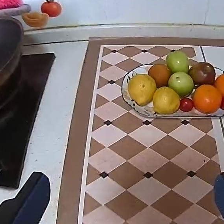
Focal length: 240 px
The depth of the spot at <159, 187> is 16.7 inches.
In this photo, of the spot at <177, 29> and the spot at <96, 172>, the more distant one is the spot at <177, 29>.
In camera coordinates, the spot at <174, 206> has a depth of 15.7 inches.
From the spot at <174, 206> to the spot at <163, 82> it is 10.4 inches.
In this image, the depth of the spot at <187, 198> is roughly 15.9 inches.
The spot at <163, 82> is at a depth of 20.5 inches.
